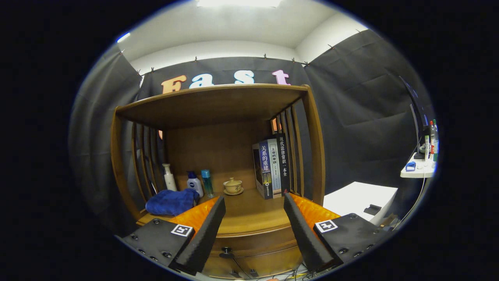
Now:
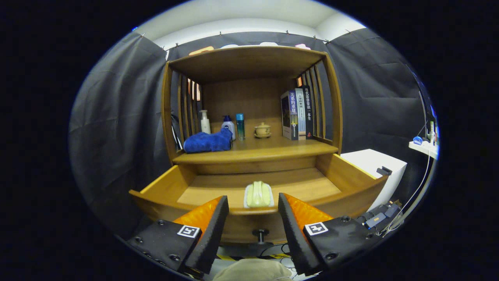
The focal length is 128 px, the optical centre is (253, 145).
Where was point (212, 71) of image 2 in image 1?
[170, 118]
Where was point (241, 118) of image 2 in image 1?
[207, 176]
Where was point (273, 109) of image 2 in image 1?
[244, 159]
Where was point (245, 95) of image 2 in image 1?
[211, 145]
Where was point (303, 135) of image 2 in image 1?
[278, 193]
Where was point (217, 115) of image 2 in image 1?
[182, 167]
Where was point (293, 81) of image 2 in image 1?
[267, 124]
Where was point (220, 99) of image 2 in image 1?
[185, 148]
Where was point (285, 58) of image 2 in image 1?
[254, 101]
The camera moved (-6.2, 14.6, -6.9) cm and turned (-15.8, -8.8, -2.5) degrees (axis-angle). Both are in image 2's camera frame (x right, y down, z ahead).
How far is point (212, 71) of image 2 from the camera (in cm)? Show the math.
In image 1: (170, 118)
Lens distortion: too large to triangulate
Estimated depth ≈ 47.7 cm
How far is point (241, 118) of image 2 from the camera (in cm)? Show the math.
In image 1: (207, 176)
Lens distortion: too large to triangulate
Estimated depth ≈ 63.4 cm
